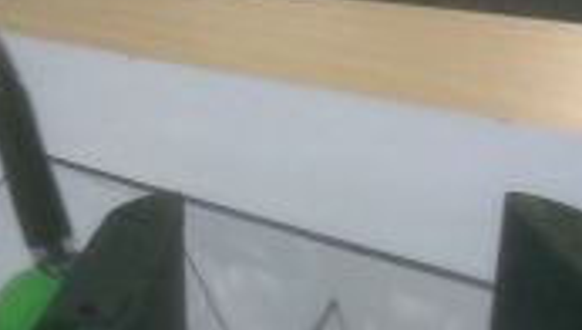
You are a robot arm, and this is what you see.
distance from camera to the spot at pixel (x=260, y=190)? Report lengths in cm. Just the number.
30.3
Are the camera and the spot at pixel (x=368, y=85) separated by more than 50 centimeters? (yes/no)
no
If I'm looking through this camera, how far away is the spot at pixel (x=378, y=291)? Report lengths in cm. Just the number.
14.9
What depth does the camera see the spot at pixel (x=301, y=122) at? Report lengths in cm. Just the number.
32.8
What's the 3D distance the spot at pixel (x=492, y=75) to the spot at pixel (x=260, y=190)? Report lengths in cm. Just the number.
13.1
Could you estimate how far the spot at pixel (x=48, y=45) is from the camera? Report lengths in cm. Just the number.
42.0
distance the spot at pixel (x=247, y=149) and the spot at pixel (x=48, y=45)
Report lengths in cm. Just the number.
16.7
Depth to the spot at pixel (x=247, y=149), please. Report lengths in cm. Just the number.
32.2
